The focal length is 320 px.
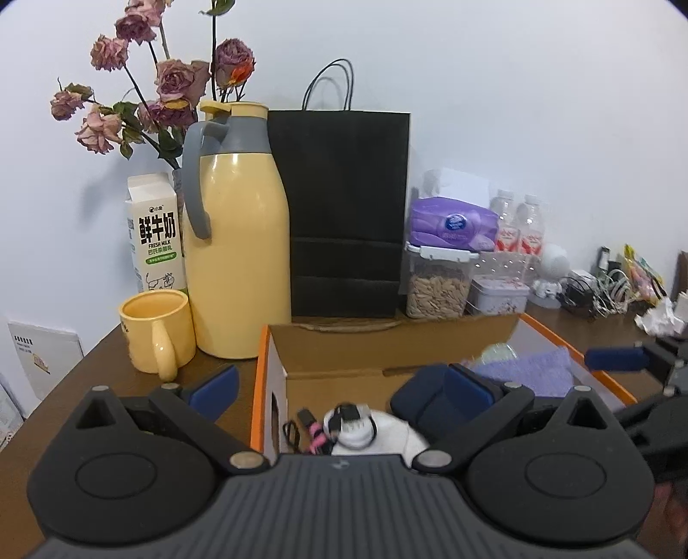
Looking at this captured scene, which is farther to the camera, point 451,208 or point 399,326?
point 451,208

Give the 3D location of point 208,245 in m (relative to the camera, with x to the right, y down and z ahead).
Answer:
(-0.148, -0.047, 0.334)

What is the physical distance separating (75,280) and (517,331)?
93.9 centimetres

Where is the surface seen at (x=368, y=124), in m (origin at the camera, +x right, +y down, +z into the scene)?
(0.040, -0.240, 0.430)

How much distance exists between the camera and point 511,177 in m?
0.56

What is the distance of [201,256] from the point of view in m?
0.34

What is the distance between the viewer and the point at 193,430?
0.222ft

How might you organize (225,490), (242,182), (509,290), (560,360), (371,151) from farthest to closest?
1. (509,290)
2. (371,151)
3. (242,182)
4. (560,360)
5. (225,490)

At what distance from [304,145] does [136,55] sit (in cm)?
46.9

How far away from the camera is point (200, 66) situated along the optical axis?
1.049ft

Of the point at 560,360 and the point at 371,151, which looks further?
the point at 371,151

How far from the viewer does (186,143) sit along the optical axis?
0.875ft

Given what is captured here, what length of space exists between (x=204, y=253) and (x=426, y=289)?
13.13 inches

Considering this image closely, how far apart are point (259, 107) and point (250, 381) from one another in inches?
12.63

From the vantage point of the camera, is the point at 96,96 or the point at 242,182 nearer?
the point at 242,182

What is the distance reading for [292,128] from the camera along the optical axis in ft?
1.45

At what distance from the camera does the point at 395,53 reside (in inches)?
18.80

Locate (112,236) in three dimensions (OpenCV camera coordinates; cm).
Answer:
(-51.3, -11.3, 57.6)

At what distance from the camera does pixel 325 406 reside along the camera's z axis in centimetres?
31.5

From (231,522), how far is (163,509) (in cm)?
1.3

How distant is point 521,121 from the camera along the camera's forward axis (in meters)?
0.52

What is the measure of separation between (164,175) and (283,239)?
239mm

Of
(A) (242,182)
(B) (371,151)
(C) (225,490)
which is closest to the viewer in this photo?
(C) (225,490)
